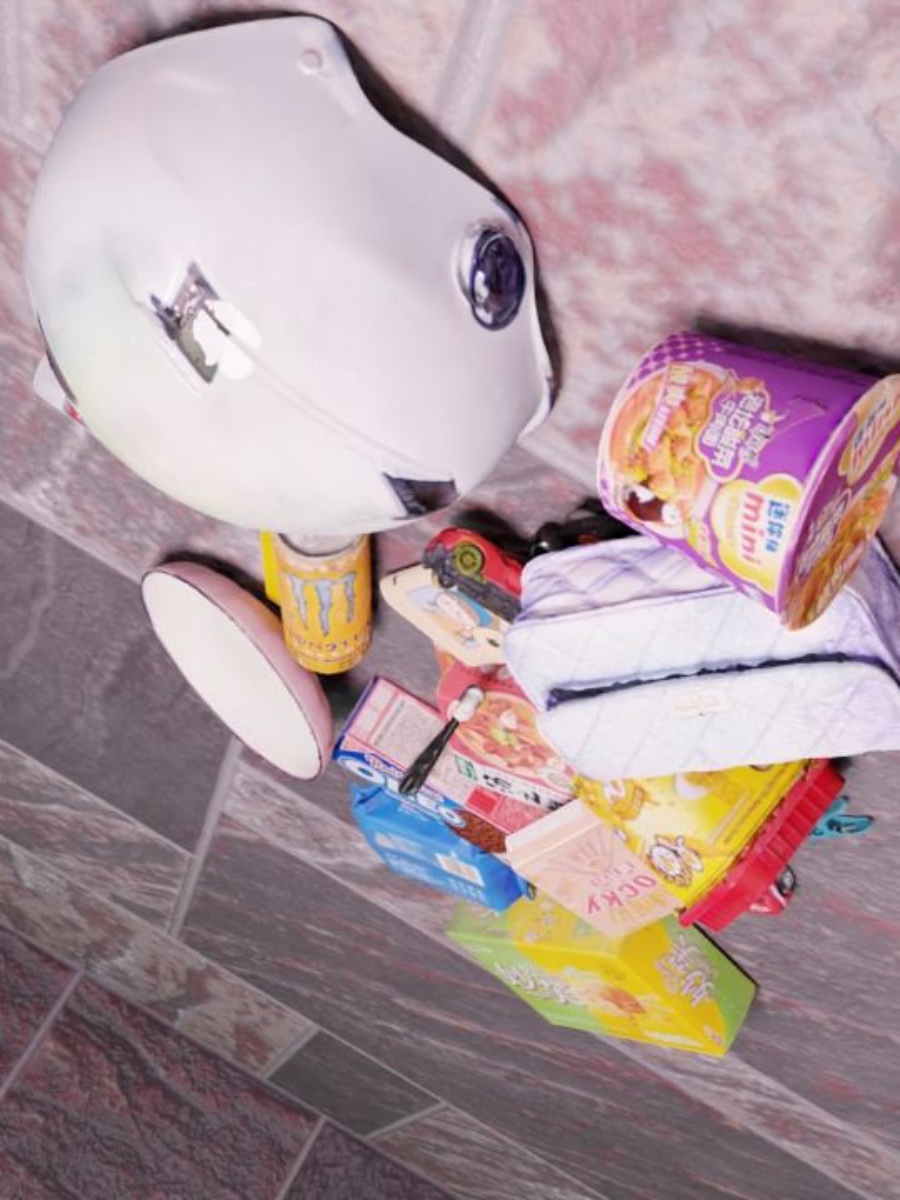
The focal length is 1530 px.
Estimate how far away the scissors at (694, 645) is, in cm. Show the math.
Edges: (509, 670), (899, 626)
Actual span across the view ≈ 23.0 cm
Apparent span = √((899 − 509)² + (670 − 626)²) = 392 px
Distance from the camera = focal length × actual span ÷ apparent span = 1530 × 23.0 ÷ 392 = 89.8 cm
